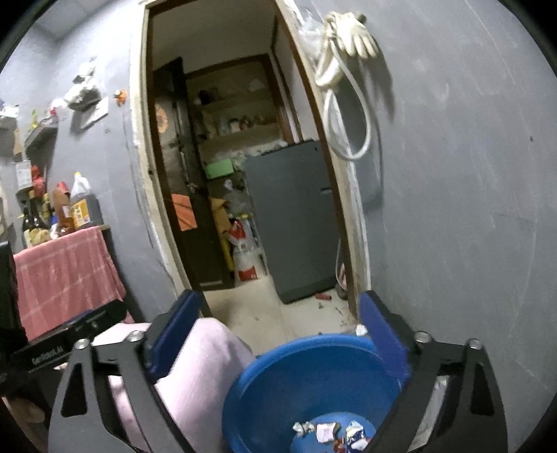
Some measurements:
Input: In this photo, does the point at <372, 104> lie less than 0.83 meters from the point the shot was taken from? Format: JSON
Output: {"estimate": true}
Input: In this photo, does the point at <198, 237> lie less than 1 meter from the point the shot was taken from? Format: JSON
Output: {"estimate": false}
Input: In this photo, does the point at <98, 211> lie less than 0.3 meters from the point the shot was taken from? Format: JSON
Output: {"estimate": false}
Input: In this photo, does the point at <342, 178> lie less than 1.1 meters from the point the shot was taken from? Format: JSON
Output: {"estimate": true}
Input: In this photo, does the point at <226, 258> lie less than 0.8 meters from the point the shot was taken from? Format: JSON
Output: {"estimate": false}
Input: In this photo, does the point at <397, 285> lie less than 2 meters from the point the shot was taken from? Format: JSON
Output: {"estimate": true}
